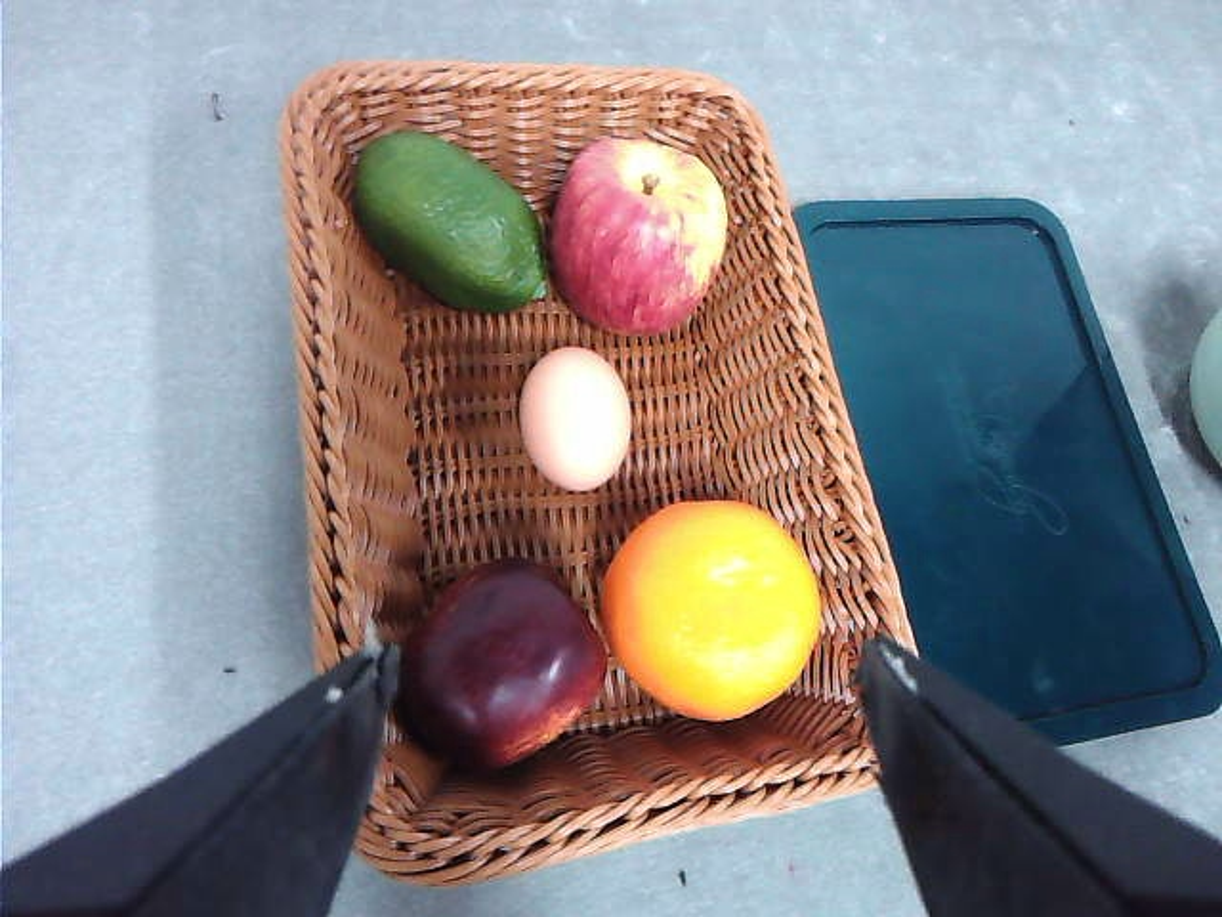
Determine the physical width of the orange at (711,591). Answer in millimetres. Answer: Somewhere near 74 mm.
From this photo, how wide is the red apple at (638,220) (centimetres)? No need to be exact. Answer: Roughly 7 cm.
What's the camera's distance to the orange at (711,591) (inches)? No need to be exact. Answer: 11 in, roughly.
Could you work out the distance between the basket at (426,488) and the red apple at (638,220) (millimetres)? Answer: I get 132 mm.
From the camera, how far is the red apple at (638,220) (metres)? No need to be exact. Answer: Close to 0.32 m.
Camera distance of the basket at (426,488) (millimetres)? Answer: Depth: 342 mm.
